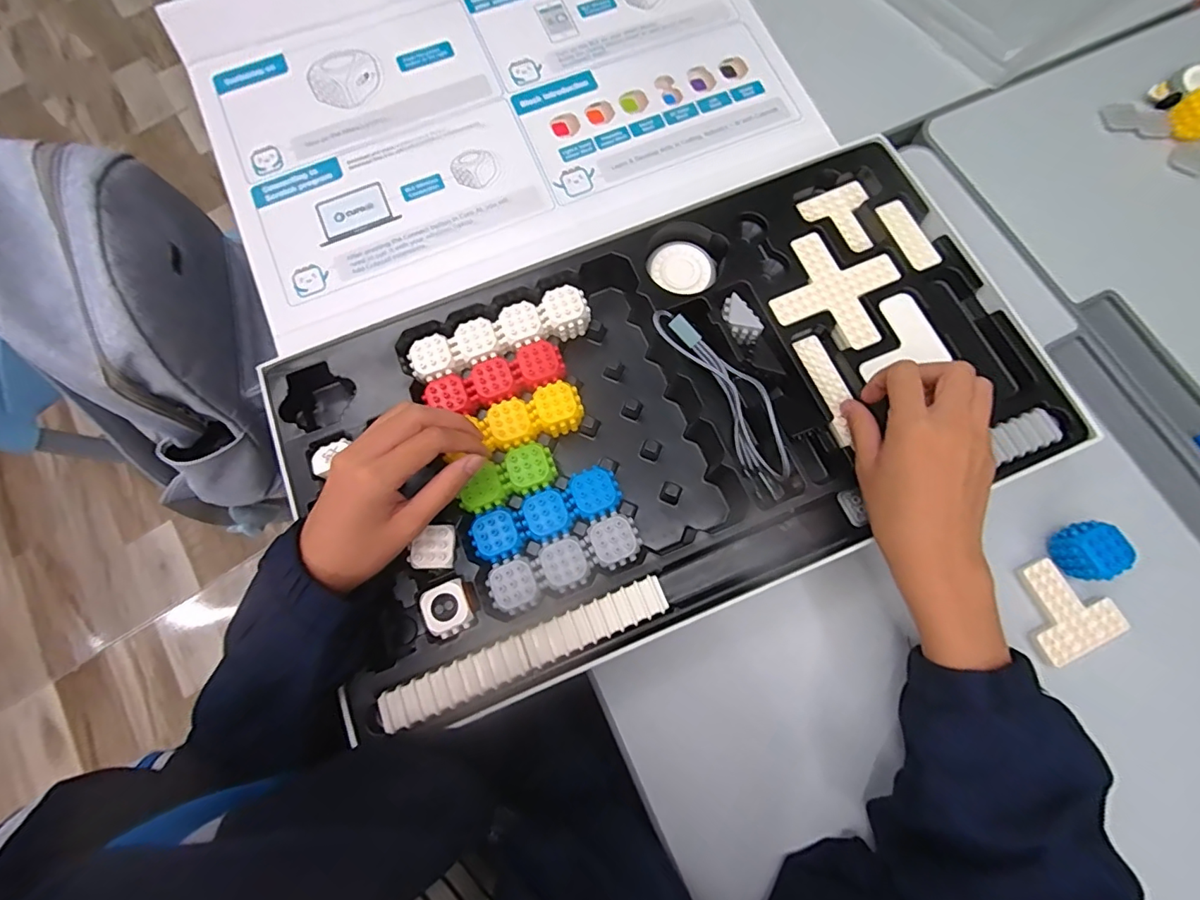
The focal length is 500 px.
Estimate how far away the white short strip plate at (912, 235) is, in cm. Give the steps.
Edges: (885, 204), (930, 268)
Actual span: about 6.3 cm
Span in pixels = sqrt((930 - 885)^2 + (268 - 204)^2) = 78 px
Depth = focal length * actual span / span in pixels = 500 * 6.3 / 78 = 40.4 cm
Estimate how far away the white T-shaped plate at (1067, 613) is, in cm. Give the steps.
Edges: (1040, 558), (1091, 652)
Actual span: about 7.7 cm
Span in pixels = sqrt((1091 - 1040)^2 + (652 - 558)^2) = 107 px
Depth = focal length * actual span / span in pixels = 500 * 7.7 / 107 = 36.0 cm
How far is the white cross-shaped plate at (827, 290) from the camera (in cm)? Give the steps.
Edges: (768, 302), (881, 340)
Actual span: about 9.3 cm
Span in pixels = sqrt((881 - 768)^2 + (340 - 302)^2) = 119 px
Depth = focal length * actual span / span in pixels = 500 * 9.3 / 119 = 39.1 cm
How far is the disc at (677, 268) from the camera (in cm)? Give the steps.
Edges: (646, 268), (716, 268)
Actual span: about 5.9 cm
Span in pixels = 716 - 646 = 70 px
Depth = focal length * actual span / span in pixels = 500 * 5.9 / 70 = 42.1 cm
